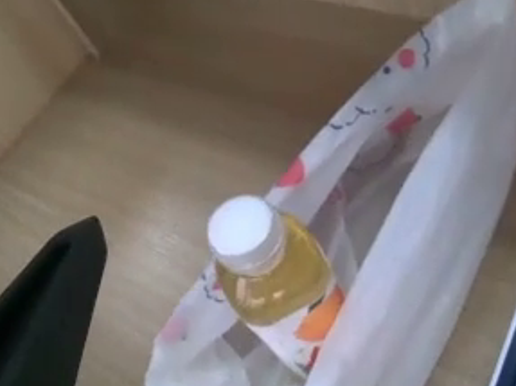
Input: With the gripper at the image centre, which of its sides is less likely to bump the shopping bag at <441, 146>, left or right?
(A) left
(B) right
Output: A
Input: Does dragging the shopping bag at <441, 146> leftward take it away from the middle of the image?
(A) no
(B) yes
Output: A
